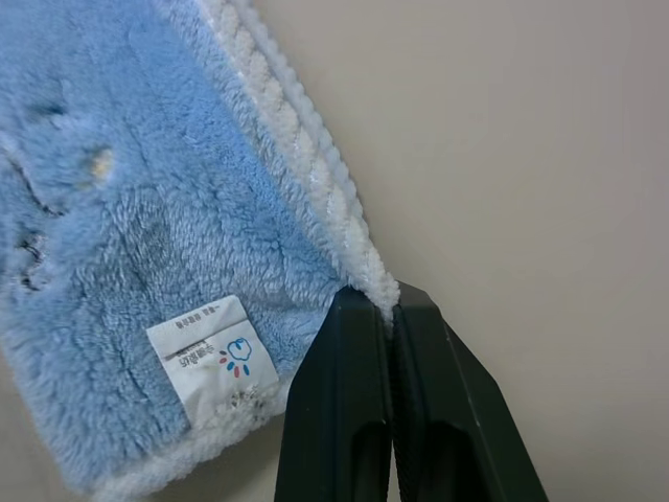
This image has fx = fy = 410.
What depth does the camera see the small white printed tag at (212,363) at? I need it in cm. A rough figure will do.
9
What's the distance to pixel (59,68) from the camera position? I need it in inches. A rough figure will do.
4
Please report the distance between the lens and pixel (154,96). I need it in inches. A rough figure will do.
4
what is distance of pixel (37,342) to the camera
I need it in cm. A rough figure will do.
8
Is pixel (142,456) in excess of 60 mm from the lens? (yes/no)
Yes.
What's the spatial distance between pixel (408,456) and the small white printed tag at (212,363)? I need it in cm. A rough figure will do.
5
